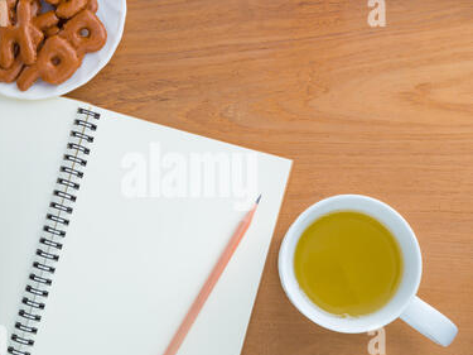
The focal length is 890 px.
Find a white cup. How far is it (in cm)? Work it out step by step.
Location: (402, 293)
Endpoints: (294, 221), (454, 336)
Apparent size = sqrt((454 - 294)^2 + (336 - 221)^2) = 197 px
Real size ≈ 12.1 cm
Depth = focal length * real size / apparent size = 890 * 12.1 / 197 = 54.7 cm
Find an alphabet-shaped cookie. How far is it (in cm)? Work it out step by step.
Location: (19, 38)
Endpoints: (9, 67), (30, 1)
Apparent size = sqrt((30 - 9)^2 + (67 - 1)^2) = 69 px
Real size ≈ 4.4 cm
Depth = focal length * real size / apparent size = 890 * 4.4 / 69 = 56.8 cm
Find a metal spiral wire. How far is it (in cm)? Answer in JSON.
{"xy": [52, 239], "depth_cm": 58.8}
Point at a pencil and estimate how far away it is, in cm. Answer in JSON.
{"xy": [207, 288], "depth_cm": 58.3}
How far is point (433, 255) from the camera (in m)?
0.59
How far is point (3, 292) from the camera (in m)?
0.58
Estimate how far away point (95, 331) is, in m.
0.58
